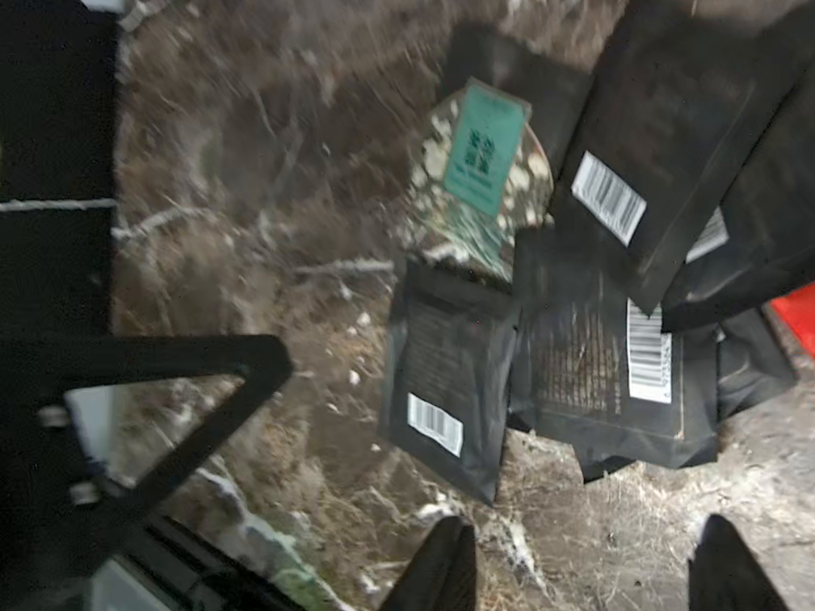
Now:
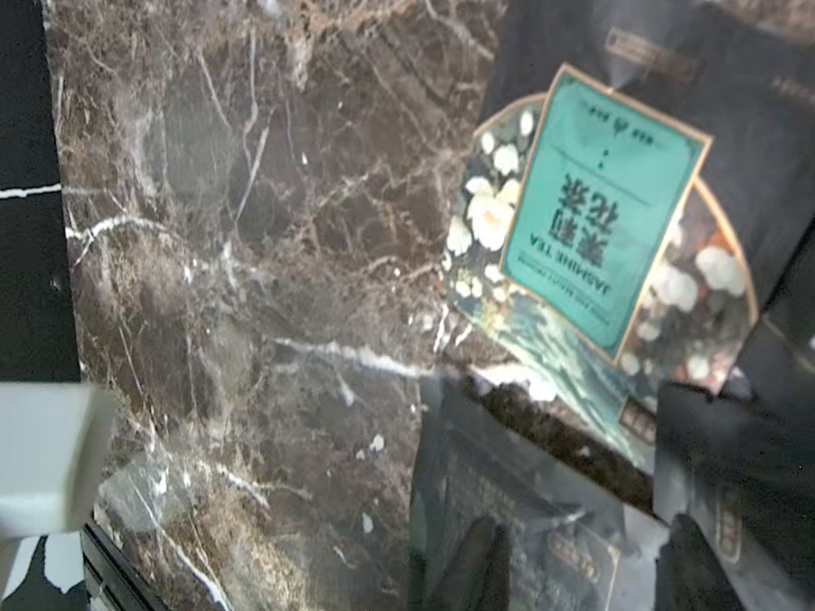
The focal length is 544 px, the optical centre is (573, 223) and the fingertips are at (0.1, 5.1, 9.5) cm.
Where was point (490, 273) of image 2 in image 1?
[436, 192]
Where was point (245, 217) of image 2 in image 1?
[282, 191]
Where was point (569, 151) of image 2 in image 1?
[473, 118]
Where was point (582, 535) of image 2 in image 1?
[479, 318]
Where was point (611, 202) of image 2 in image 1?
[491, 141]
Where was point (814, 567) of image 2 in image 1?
[573, 289]
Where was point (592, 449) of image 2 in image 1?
[486, 279]
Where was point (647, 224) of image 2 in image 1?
[507, 149]
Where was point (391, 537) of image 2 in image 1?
[370, 379]
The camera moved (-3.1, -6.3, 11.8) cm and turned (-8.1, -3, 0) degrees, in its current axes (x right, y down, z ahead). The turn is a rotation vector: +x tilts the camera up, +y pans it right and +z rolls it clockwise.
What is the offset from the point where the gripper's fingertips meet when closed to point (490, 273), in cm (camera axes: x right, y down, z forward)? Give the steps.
In image 1: (436, 192)
Lens distortion: small
Without the rotation = (436, 192) rotated by (8.1, 3, 0) degrees = (464, 115)
Parallax in y = 115 − 273 = -158 px
Pixels from centre = 115 − 223 = -108 px
Depth = (focal length × move down − pixels from centre × move ahead) ÷ parallax = (544 × (-6.3) − (-108) × 11.8) ÷ (-158) = (-3427.2 − (-1274.4)) ÷ (-158) = -2152.8 ÷ (-158) = 13.6 cm
Right of the camera = (x − centre x) × depth ÷ focal length = (490 − 573) × 13.6 ÷ 544 = -2.1 cm
Down from the camera = (y − centre y) × depth ÷ focal length = (273 − 223) × 13.6 ÷ 544 = 1.2 cm
From the fingertips = (right, down, depth) − fingertips = (-2.1, 1.2, 13.6) − (0.1, 5.1, 9.5) = (-2.2, -3.9, 4.1) cm
Between the fingers? no
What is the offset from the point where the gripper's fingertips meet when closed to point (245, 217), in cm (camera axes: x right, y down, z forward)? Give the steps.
In image 1: (282, 191)
Lens distortion: small
Without the rotation = (282, 191) rotated by (8.1, 3, 0) degrees = (313, 115)
Parallax in y = 115 − 217 = -102 px
Pixels from centre = 115 − 223 = -108 px
Depth = (focal length × move down − pixels from centre × move ahead) ÷ parallax = (544 × (-6.3) − (-108) × 11.8) ÷ (-102) = (-3427.2 − (-1274.4)) ÷ (-102) = -2152.8 ÷ (-102) = 21.1 cm
Right of the camera = (x − centre x) × depth ÷ focal length = (245 − 573) × 21.1 ÷ 544 = -12.7 cm
Down from the camera = (y − centre y) × depth ÷ focal length = (217 − 223) × 21.1 ÷ 544 = -0.2 cm
From the fingertips = (right, down, depth) − fingertips = (-12.7, -0.2, 21.1) − (0.1, 5.1, 9.5) = (-12.8, -5.3, 11.6) cm
Between the fingers? no
